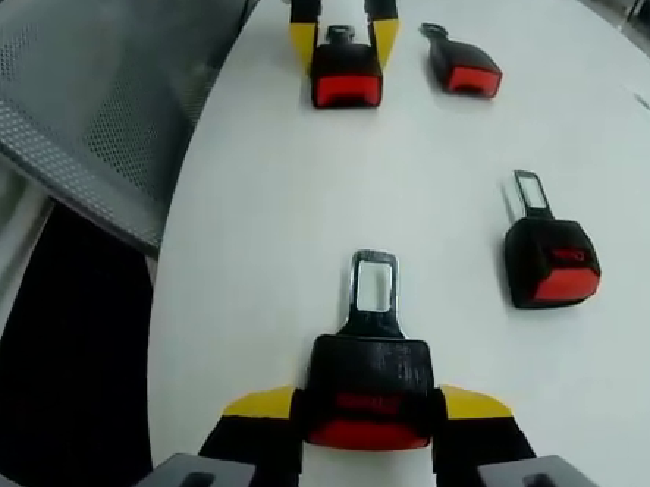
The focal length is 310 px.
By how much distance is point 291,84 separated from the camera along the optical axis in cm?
24.9

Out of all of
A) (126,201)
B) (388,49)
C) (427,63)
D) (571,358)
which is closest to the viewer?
(571,358)

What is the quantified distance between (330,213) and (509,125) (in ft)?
0.620

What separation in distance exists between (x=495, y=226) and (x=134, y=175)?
0.241m

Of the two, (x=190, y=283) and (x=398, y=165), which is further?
(x=398, y=165)

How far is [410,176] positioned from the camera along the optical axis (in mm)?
193

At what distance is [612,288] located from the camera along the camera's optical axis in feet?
0.488

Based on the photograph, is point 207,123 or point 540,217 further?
point 207,123

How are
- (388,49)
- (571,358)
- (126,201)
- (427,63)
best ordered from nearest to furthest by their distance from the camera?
(571,358) → (126,201) → (388,49) → (427,63)

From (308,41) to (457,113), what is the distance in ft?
0.451

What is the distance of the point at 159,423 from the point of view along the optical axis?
0.399 ft

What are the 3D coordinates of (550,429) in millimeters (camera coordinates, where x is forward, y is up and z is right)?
(111, -100, 119)

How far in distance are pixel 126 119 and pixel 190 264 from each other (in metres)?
0.125

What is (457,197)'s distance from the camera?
0.607ft

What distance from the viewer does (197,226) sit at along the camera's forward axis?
177mm

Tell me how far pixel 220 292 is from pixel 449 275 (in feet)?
0.405

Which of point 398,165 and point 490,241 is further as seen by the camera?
point 398,165

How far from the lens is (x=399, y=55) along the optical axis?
28.2 centimetres

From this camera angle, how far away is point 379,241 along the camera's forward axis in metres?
0.170

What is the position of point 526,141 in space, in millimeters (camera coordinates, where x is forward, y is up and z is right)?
(218, 92, 171)

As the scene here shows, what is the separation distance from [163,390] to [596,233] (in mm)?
306

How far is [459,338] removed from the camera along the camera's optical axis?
14.2 centimetres

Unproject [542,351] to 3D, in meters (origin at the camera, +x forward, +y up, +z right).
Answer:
(0.134, -0.059, 0.120)
